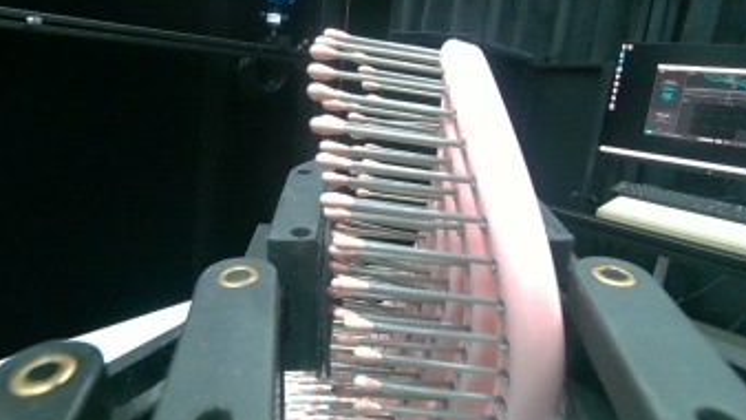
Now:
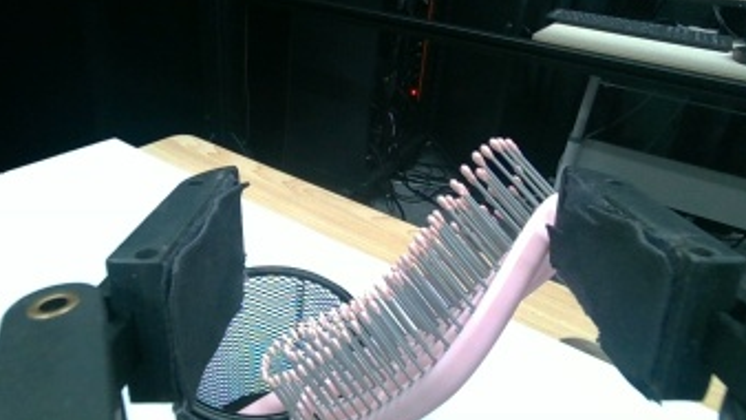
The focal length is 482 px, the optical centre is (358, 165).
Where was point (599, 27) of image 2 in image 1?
[665, 203]
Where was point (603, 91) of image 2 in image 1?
[676, 265]
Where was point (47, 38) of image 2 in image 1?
[169, 186]
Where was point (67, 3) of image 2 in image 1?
[189, 158]
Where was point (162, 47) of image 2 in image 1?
[257, 196]
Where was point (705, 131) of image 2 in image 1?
out of view
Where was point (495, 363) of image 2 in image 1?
out of view
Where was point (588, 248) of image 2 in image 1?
on the gripper
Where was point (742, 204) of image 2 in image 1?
out of view
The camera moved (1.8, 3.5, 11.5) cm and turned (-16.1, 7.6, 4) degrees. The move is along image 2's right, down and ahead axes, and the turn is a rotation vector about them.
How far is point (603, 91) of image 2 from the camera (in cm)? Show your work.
Match in image 1: (676, 265)
Lens distortion: small
Without the rotation = (676, 265) rotated by (16.1, -7.6, -4) degrees = (589, 107)
Disparity in y = 107 - 91 = 16 px
Pixels from centre = 107 - 165 = -58 px
Depth = (focal length × move down - pixels from centre × move ahead) / disparity = (482 × 3.5 - (-58) × 11.5) / 16 = (1687 - (-667)) / 16 = 2354 / 16 = 147.1 cm
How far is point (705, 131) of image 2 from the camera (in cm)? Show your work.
Match in image 1: out of view, so can't triangulate
Estimated depth ≈ 144.9 cm
